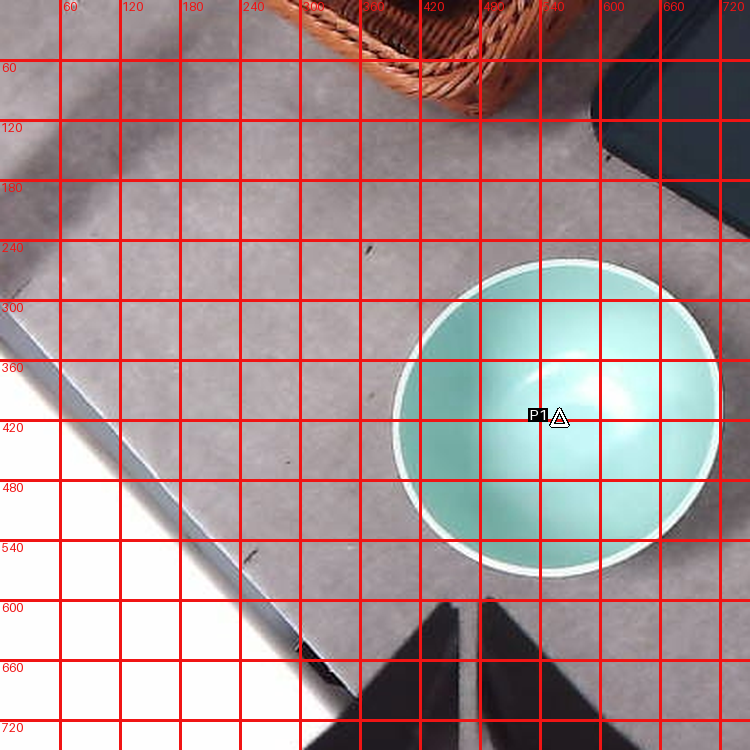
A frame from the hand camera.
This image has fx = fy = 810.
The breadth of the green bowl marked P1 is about 12 cm.
